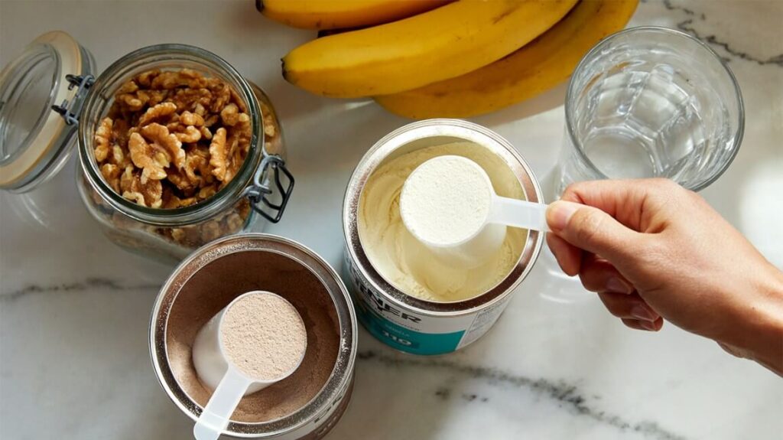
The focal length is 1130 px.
<question>Estimate the distance from the camera to the pile of walnut at column 176, row 147.</question>
<answer>I'd estimate 57.8 cm.</answer>
<question>20 cm of clearance, enough for the chocolate protein powder container at column 287, row 281? (Y/N)</question>
<answer>Y.</answer>
<question>the white plastic scoop at column 462, row 210 how wide</question>
<answer>Best guess: 4.9 cm.</answer>
<question>how wide the pile of walnut at column 176, row 147 is?</question>
<answer>Just about 9.2 cm.</answer>
<question>How wide does the silver metal tin at column 408, row 309 measure?</question>
<answer>Roughly 9.3 cm.</answer>
<question>Teleop here, how wide is the protein powder container at column 413, row 274 so I can set the jaws?</question>
<answer>Around 9.8 cm across.</answer>
<question>Could you tell me the width of the drinking glass?</question>
<answer>8.4 cm or so.</answer>
